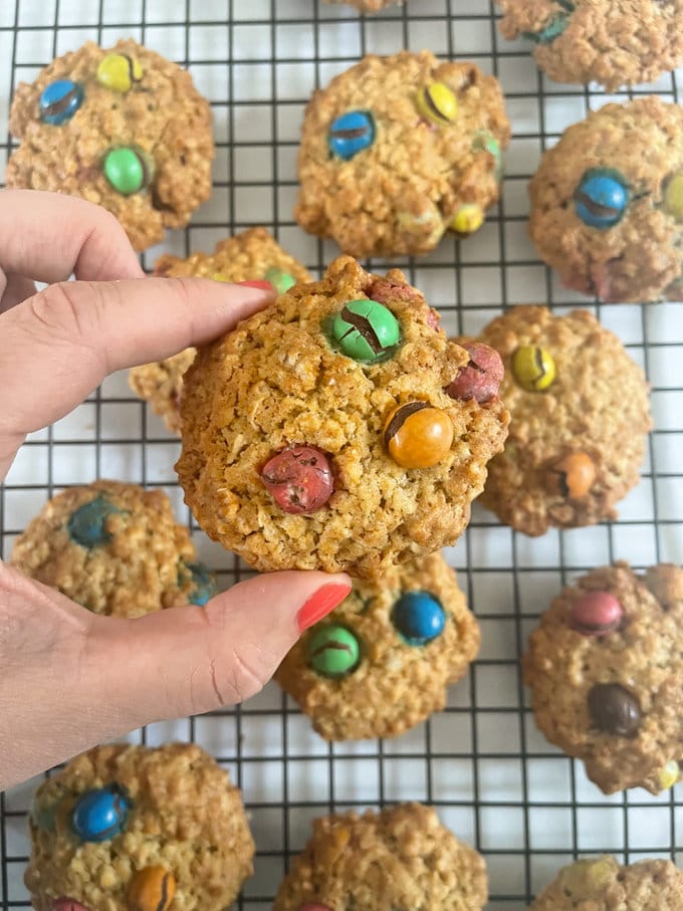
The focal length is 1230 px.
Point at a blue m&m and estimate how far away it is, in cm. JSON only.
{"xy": [601, 197], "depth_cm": 31.5}
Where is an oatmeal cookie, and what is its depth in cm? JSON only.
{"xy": [335, 429], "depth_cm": 22.8}
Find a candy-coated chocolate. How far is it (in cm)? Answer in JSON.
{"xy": [298, 479], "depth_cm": 22.5}
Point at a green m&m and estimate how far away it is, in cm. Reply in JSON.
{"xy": [366, 330], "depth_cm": 23.2}
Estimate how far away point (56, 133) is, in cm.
32.6
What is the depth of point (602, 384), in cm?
31.8
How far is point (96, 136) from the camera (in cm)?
32.3
